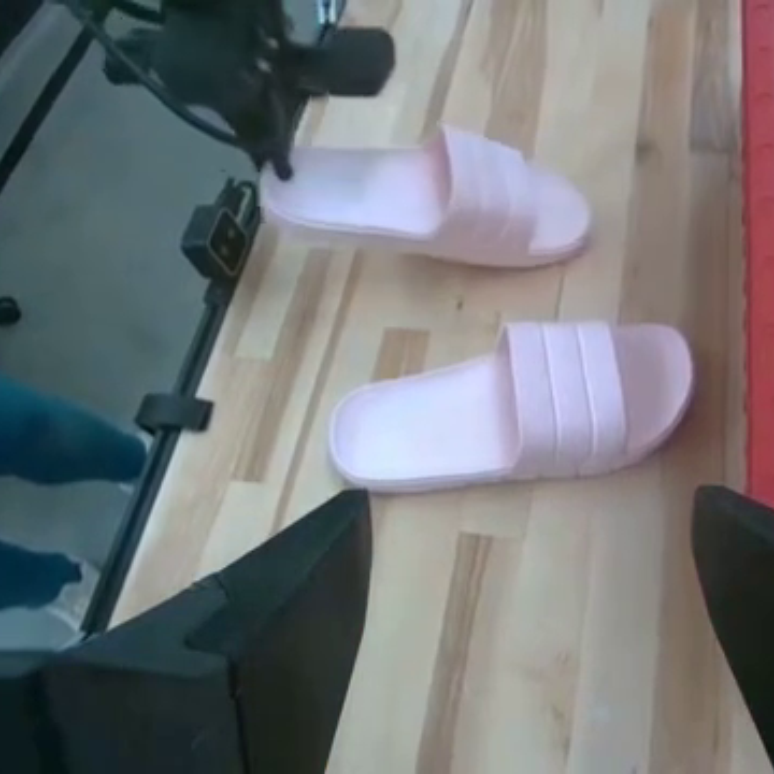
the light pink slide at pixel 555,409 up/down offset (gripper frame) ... down 11 centimeters
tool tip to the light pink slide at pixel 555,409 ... 33 centimeters
